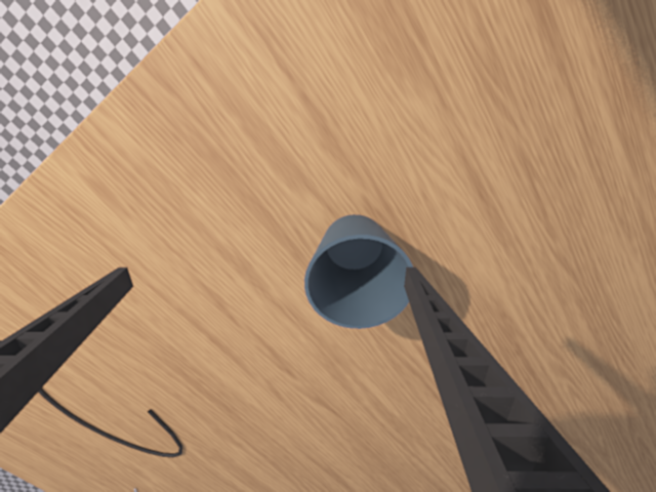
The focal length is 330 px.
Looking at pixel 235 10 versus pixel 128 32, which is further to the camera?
pixel 128 32

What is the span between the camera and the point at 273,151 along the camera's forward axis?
0.953ft

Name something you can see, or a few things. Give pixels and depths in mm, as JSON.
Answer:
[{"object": "cup", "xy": [357, 275], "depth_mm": 330}]

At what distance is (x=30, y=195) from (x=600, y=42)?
0.502 metres

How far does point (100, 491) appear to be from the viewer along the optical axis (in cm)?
53.0

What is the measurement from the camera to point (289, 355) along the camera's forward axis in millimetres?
395

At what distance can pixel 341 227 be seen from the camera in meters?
0.276

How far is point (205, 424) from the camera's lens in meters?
0.454

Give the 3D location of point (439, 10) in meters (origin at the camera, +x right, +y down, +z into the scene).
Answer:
(0.082, -0.173, 0.244)

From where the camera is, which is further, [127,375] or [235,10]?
[127,375]

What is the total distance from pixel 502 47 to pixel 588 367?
1.230 ft

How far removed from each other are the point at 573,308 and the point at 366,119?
30.2cm

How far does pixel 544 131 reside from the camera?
0.918ft

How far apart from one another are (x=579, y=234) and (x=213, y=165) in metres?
0.352

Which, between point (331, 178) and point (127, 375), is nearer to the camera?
point (331, 178)

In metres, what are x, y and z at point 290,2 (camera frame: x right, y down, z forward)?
(-0.027, -0.179, 0.243)

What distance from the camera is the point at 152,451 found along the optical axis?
0.476m

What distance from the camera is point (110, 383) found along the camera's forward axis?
42.2 cm
